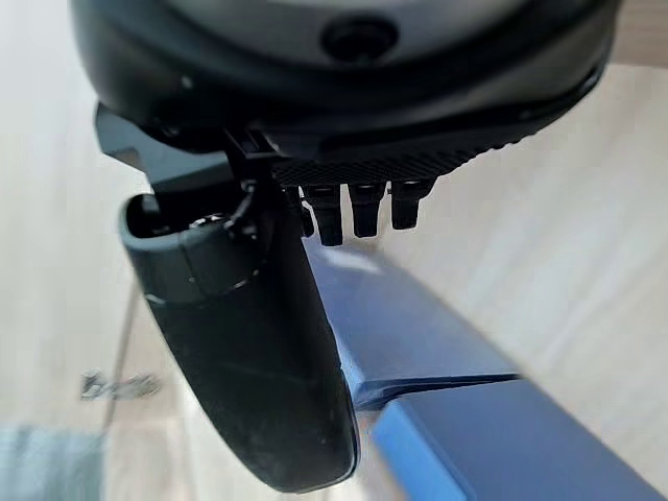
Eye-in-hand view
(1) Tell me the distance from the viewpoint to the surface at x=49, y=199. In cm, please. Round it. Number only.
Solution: 33
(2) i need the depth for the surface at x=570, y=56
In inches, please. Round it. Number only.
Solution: 2
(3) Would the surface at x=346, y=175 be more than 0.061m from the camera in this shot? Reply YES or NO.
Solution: YES
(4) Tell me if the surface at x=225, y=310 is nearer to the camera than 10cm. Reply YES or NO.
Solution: YES
